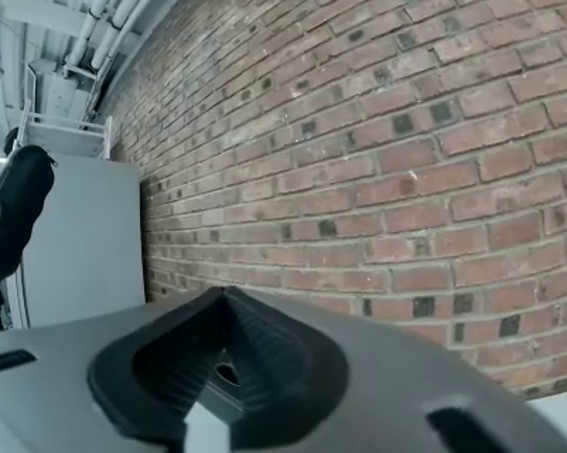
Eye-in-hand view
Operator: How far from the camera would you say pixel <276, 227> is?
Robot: 0.554 metres
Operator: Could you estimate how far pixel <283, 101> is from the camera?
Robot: 0.506 metres
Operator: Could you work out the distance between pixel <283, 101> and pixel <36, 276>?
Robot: 1.004 metres
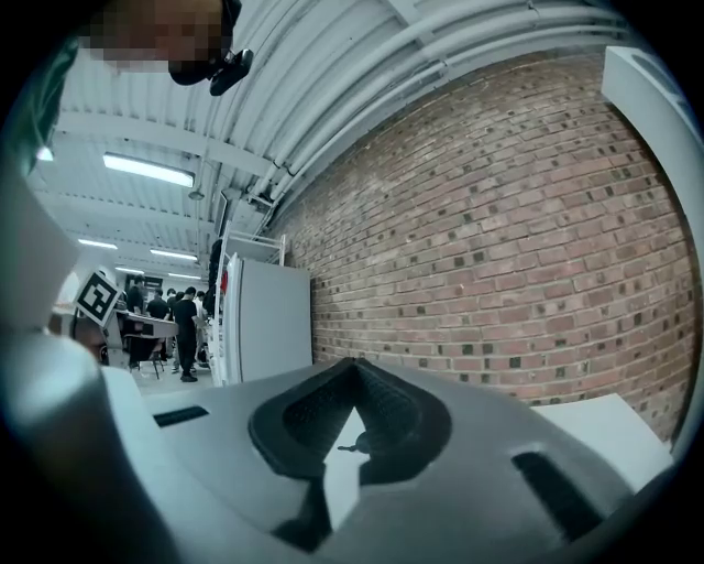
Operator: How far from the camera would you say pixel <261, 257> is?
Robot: 1.882 metres
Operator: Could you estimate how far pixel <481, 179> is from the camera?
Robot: 0.548 metres
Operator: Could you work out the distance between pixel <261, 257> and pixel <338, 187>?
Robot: 1.283 metres
